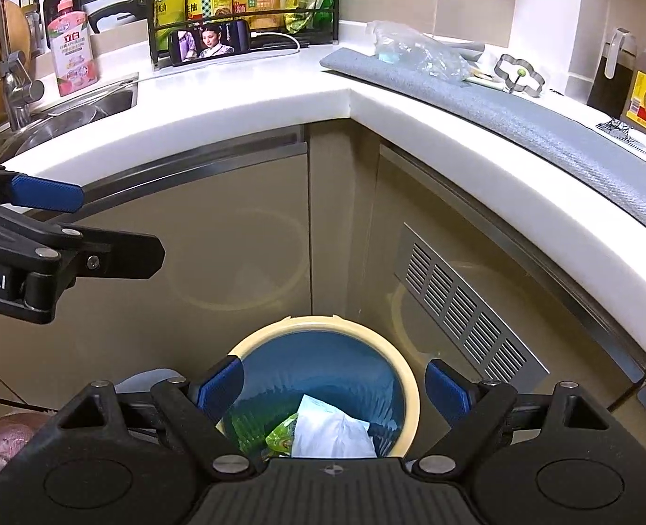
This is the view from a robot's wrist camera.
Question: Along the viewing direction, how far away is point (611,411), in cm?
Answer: Point (611,411) sits about 17.9 centimetres away.

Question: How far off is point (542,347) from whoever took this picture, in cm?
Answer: The camera is 24.1 centimetres from point (542,347).

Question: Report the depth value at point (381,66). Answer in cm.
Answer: Maybe 35.1 centimetres.

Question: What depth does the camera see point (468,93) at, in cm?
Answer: Its depth is about 28.2 centimetres.

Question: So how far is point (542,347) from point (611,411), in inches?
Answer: The distance is about 3.3 inches.

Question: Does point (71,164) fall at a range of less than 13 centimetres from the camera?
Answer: No.

